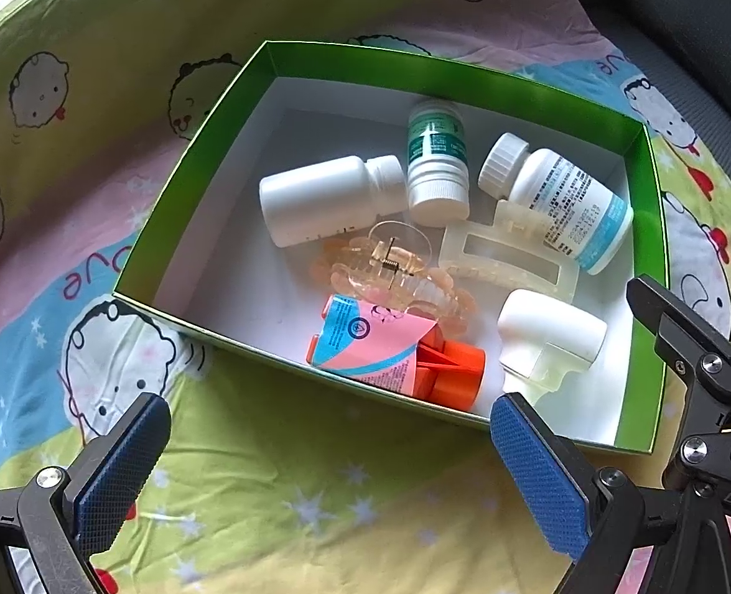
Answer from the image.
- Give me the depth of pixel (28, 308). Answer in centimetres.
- 23 centimetres.
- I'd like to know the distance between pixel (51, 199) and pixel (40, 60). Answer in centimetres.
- 14 centimetres.
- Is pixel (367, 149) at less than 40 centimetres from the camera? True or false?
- True.
